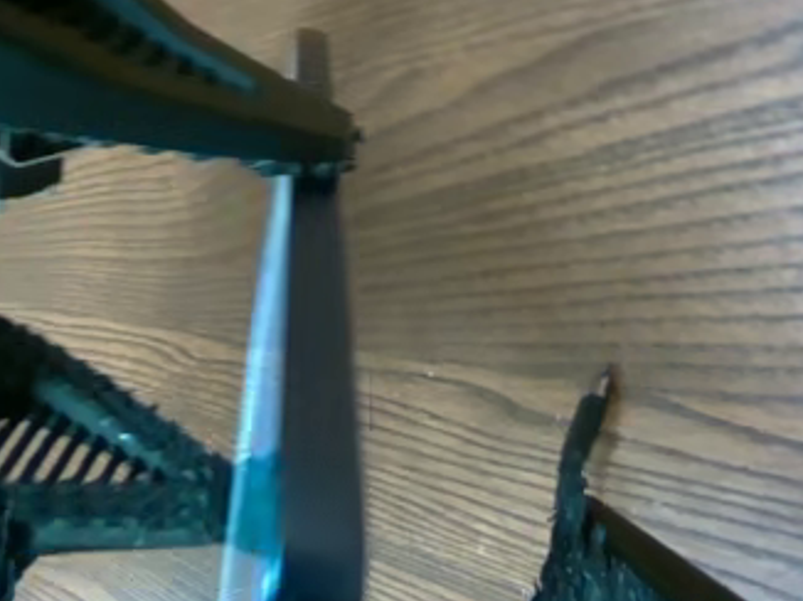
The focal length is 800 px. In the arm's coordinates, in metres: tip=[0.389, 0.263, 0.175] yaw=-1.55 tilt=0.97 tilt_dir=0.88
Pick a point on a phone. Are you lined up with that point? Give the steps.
Phone: pixel (296, 444)
Where the gripper would land, going straight down: (787, 431)
Error right in the image ≈ 0.016 m, ignoring height (the point only appears left of the landing spot because of the viewpoint)
Error up in the image ≈ 0.013 m
Image right, in the arm's axes = (cos(yaw), sin(yaw)) = (cos(-1.55), sin(-1.55)) = (0.021, -1.000)
Image up, in the arm's axes = (-sin(yaw), cos(yaw)) = (1.000, 0.021)
Move = error right * image right + error up * image up = 0.016 * (0.021, -1.000) + 0.013 * (1.000, 0.021) = (0.013, -0.016) m
Goal = tip + move = (0.389, 0.263) + (0.013, -0.016) = (0.402, 0.247) m
Length of the move = sqrt(0.013^2 + (-0.016)^2) = 0.021 m
Lined up (within 0.02 m)? 0.021 >= 0.02, so no
